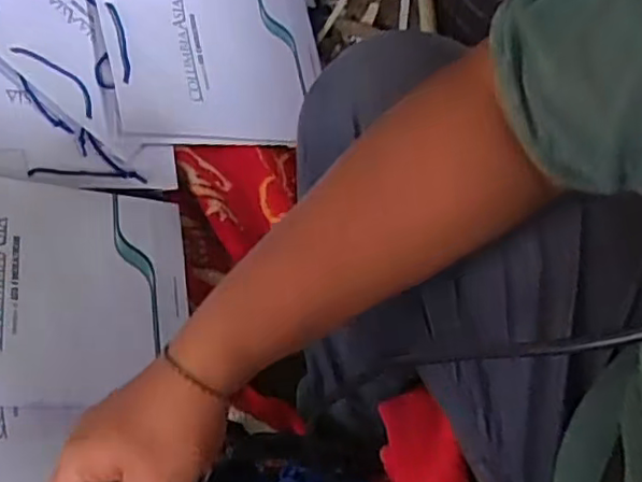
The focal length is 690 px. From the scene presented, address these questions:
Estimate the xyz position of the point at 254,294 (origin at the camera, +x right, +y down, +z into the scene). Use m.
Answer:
(-0.039, 0.030, 0.386)

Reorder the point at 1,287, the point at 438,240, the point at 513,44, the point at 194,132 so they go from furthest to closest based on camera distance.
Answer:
1. the point at 194,132
2. the point at 1,287
3. the point at 438,240
4. the point at 513,44

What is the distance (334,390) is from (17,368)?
32.2 cm

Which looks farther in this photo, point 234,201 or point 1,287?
point 234,201

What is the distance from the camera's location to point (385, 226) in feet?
1.25

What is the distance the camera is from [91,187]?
2.655 feet

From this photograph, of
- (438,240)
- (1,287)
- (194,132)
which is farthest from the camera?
(194,132)

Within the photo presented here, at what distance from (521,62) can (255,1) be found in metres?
0.71

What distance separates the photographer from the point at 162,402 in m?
0.38

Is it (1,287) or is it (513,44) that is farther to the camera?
(1,287)

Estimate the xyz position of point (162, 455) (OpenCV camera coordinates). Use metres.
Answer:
(-0.089, 0.121, 0.375)

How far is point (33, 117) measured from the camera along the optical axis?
0.80 metres

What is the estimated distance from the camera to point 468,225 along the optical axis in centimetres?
39.3

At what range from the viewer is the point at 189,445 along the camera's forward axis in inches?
14.81

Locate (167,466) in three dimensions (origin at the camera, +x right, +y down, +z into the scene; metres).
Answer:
(-0.087, 0.126, 0.375)

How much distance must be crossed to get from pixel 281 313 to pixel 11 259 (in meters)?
0.45

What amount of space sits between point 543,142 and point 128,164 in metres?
0.59

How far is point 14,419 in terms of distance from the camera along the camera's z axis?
2.136 feet

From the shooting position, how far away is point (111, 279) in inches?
30.13

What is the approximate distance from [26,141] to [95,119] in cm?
8.8

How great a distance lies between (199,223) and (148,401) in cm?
52.7

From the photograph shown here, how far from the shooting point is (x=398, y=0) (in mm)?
1062
